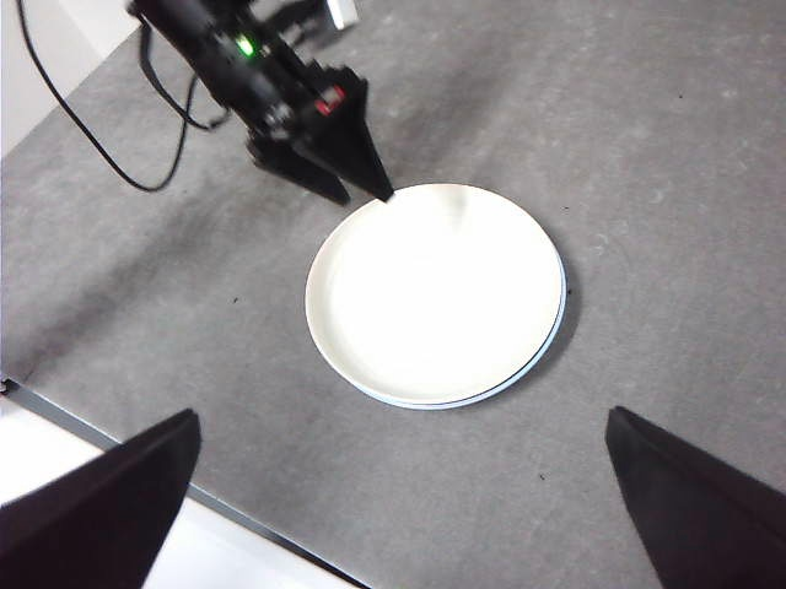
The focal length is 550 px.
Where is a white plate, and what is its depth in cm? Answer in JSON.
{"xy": [435, 288], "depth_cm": 46.9}
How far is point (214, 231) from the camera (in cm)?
57.6
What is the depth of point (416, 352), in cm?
43.9
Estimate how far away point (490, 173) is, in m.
0.531
